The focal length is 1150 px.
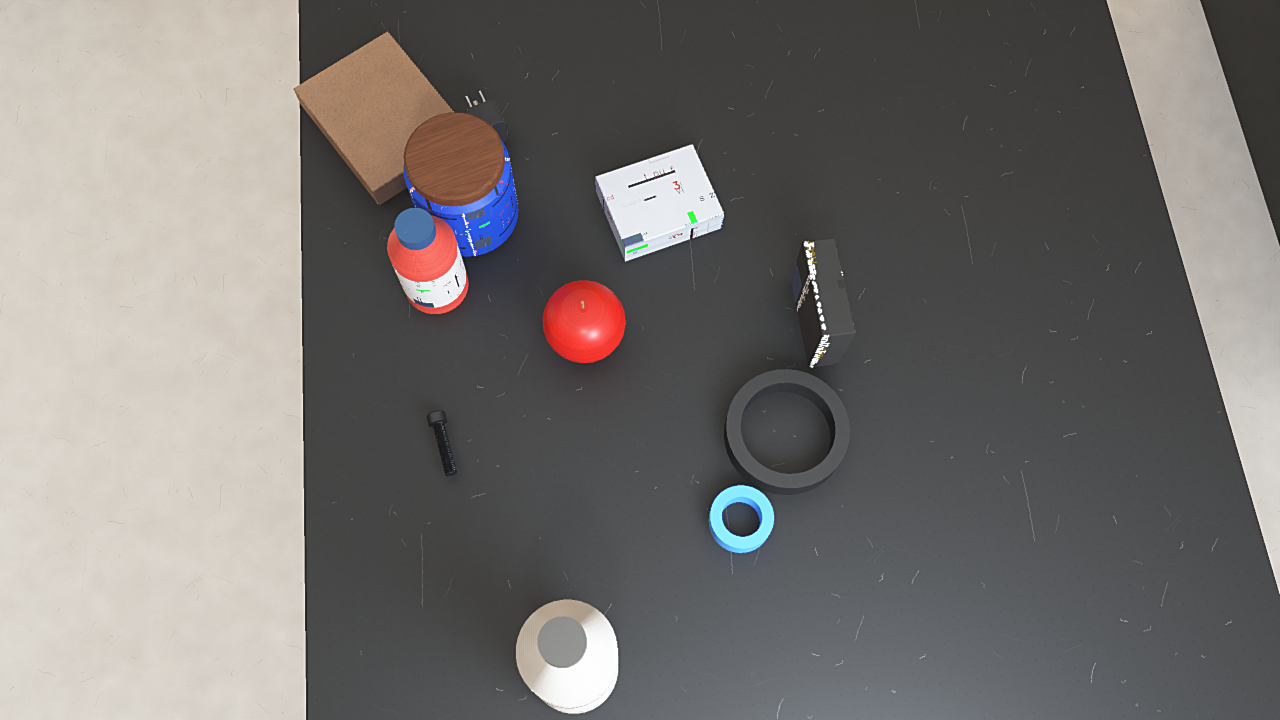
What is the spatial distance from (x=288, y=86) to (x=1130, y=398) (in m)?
1.49

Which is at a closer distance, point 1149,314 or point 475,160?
point 475,160

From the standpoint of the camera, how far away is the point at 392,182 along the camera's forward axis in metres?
0.99

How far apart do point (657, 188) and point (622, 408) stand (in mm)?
193

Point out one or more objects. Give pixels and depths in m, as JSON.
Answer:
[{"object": "bottle", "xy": [427, 261], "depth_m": 0.895}]

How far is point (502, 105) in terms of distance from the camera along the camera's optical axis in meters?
1.05

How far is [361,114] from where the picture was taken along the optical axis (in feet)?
3.31

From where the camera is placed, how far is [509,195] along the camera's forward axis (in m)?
0.95

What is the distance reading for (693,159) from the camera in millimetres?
997

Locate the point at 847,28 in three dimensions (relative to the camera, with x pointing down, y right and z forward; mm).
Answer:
(-310, 194, 1079)

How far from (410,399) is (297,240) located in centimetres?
99.6

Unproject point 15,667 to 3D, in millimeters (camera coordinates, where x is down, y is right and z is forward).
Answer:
(433, -879, 1623)

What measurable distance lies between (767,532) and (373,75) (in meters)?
0.53

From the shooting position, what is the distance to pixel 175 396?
176.0 centimetres

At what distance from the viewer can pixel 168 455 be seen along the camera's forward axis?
172.9 cm

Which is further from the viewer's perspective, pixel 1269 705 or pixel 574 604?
pixel 1269 705

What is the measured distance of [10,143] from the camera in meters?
1.90

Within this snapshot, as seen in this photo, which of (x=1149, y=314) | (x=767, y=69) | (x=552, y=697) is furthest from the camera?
(x=767, y=69)
